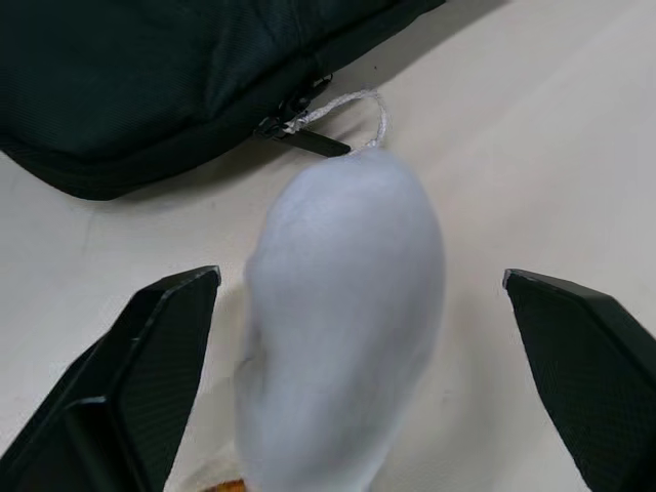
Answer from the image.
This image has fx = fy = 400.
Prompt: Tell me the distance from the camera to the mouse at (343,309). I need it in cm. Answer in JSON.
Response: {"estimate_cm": 8.9}

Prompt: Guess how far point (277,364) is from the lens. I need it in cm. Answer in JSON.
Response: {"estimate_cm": 8.9}

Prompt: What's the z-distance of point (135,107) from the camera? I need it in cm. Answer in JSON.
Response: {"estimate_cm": 10.7}

